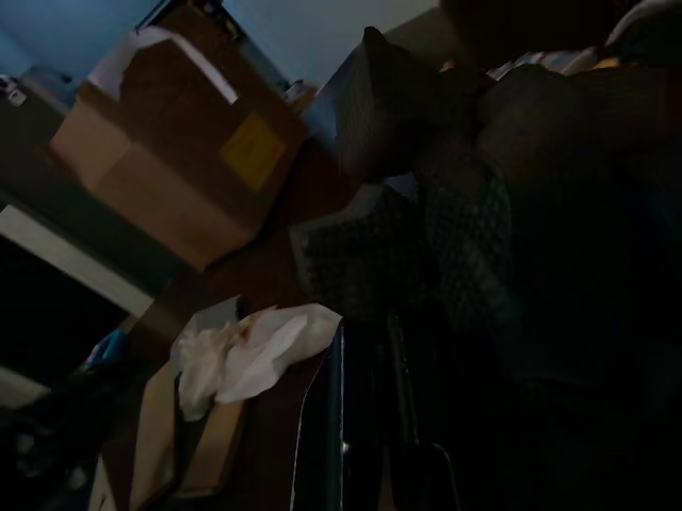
Operator: Quick one: point (573, 473) nearer the lens than point (205, 421)? Yes or no?
Robot: Yes
Operator: Which of point (173, 458) and point (248, 468) is at the greater distance from the camera? Answer in a sentence.
Robot: Between point (248, 468) and point (173, 458), the one that lies farther from the camera is point (173, 458).
Operator: Depth comparison between point (494, 163) and point (159, 396): which is farther? Answer in a sentence.
Robot: Between point (494, 163) and point (159, 396), the one lying at greater depth is point (159, 396).
Operator: Distance between point (205, 421) and point (173, 458) please
[centimetres] Round it. Answer in a sentence.
Robot: Measured in 3D, the distance from point (205, 421) to point (173, 458) is 4 cm.
Operator: Can you tell how far point (416, 196) is from the camera? [centimetres] Round it. Answer in a sentence.
Robot: The z-distance from the camera to point (416, 196) is 8 cm.
Operator: Estimate the distance that separates point (159, 396) and point (573, 473). [centimetres] Round it. Answer in a sentence.
Robot: The vector from point (159, 396) to point (573, 473) has a length of 42 cm.
